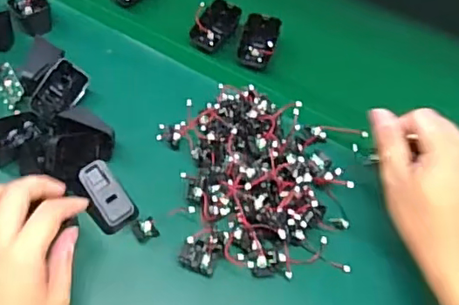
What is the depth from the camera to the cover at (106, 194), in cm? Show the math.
Edges: (84, 166), (125, 224)
True size across the view ≈ 7.1 cm
Size in pixels = √((125 − 84)² + (224 − 166)²) = 71 px
Focal length ≈ 540 px
Distance = focal length × true size / size in pixels = 540 × 7.1 / 71 = 54.0 cm
